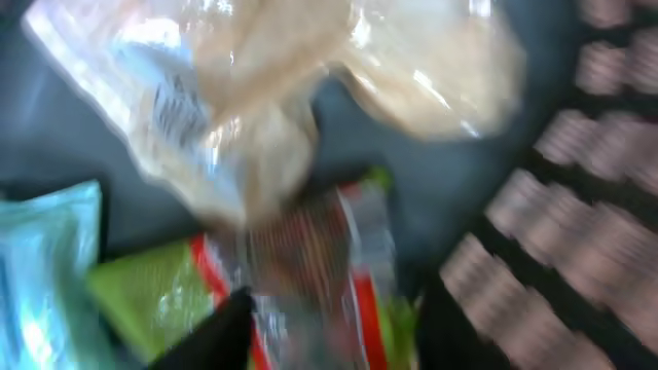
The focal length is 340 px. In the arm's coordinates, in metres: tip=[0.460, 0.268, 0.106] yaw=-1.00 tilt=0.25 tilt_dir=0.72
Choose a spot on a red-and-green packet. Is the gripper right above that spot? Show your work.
Red-and-green packet: pixel (344, 258)
Going straight down, the gripper lands at: (332, 233)
Offset right in the image ~ 0.006 m
Offset up in the image ~ -0.011 m
Image right, in the arm's axes = (cos(yaw), sin(yaw)) = (cos(-1.00), sin(-1.00)) = (0.540, -0.841)
Image up, in the arm's axes = (-sin(yaw), cos(yaw)) = (0.841, 0.540)
Move = offset right * image right + offset up * image up = 0.006 * (0.540, -0.841) + (-0.011) * (0.841, 0.540) = (-0.006, -0.011) m
Target = tip + move = (0.460, 0.268) + (-0.006, -0.011) = (0.454, 0.257) m
Distance to move = sqrt((-0.006)**2 + (-0.011)**2) = 0.013 m
Lined up (within 0.02 m)? 0.013 < 0.02, so yes
